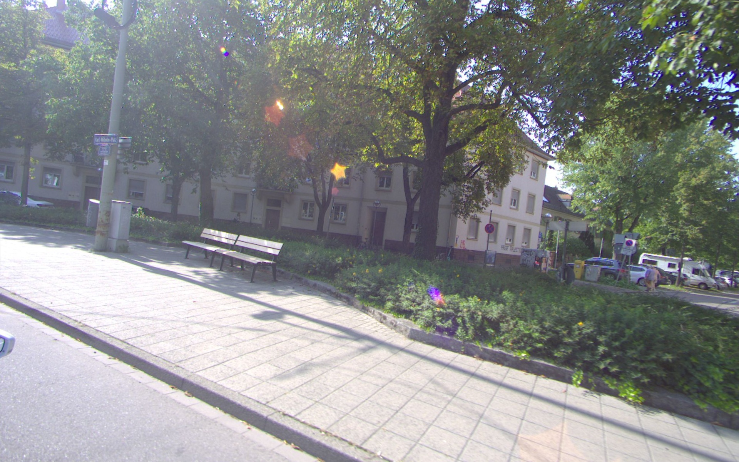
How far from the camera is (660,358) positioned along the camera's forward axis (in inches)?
152

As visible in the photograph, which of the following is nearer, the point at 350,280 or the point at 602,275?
the point at 350,280

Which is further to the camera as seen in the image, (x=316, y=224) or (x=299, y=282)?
(x=316, y=224)

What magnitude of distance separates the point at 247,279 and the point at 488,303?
209 inches

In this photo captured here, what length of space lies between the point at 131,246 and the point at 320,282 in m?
7.54

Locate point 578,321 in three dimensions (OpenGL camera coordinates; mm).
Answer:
(2423, -897, -4437)

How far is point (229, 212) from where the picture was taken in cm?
3419

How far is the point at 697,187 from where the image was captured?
3170 centimetres

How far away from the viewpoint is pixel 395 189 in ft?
101

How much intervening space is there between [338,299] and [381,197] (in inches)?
968

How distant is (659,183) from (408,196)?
29746 mm

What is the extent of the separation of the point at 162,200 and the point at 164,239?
2405 cm

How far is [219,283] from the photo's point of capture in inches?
300

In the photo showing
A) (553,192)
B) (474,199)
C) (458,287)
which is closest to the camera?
(458,287)

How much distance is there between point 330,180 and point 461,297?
77.7ft

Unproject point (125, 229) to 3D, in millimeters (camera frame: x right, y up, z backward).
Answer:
(-6656, 313, -10295)

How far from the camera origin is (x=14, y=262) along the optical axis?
7.77 metres

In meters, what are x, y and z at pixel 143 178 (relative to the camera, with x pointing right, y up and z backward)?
(-20.05, 5.28, -33.44)

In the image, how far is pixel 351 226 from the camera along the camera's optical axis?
32.1 m

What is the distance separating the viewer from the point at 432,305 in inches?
212

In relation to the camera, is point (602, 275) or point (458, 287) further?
point (602, 275)

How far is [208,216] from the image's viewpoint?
61.7 feet

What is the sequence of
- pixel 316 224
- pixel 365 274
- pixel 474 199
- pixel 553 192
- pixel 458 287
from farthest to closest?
pixel 553 192 > pixel 316 224 > pixel 474 199 > pixel 365 274 > pixel 458 287
